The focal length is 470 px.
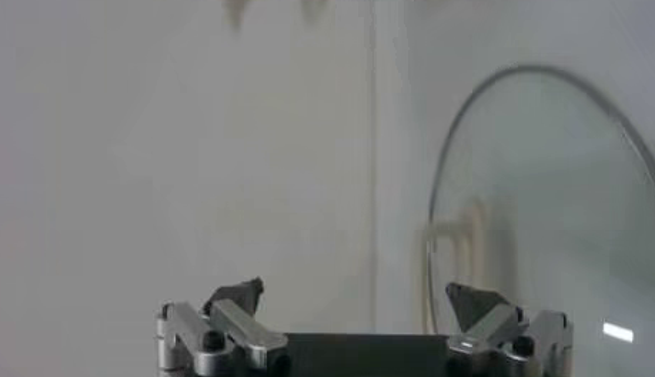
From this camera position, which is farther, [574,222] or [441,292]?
[441,292]

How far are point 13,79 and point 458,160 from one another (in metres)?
0.566

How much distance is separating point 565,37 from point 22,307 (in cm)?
69.1

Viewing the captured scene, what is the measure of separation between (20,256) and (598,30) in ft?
2.244

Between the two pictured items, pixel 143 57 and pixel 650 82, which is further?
pixel 143 57

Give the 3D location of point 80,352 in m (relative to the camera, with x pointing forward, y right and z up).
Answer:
(0.636, -0.330, -0.218)

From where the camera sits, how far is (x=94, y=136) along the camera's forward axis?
2.035ft

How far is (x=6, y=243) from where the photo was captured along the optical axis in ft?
2.021

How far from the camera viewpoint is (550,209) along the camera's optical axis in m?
0.285

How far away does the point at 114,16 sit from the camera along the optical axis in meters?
0.612

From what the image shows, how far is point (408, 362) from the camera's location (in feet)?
0.516

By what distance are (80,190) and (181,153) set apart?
0.456 ft

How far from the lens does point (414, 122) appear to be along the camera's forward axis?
0.506 m

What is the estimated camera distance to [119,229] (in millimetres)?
632

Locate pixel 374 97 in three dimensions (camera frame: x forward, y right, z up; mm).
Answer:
(658, 67, 128)

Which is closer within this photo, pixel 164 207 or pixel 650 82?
pixel 650 82

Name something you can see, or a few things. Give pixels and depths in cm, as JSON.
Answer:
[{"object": "cover", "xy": [564, 224], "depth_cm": 27.4}]

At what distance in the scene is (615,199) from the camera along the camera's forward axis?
0.234 metres
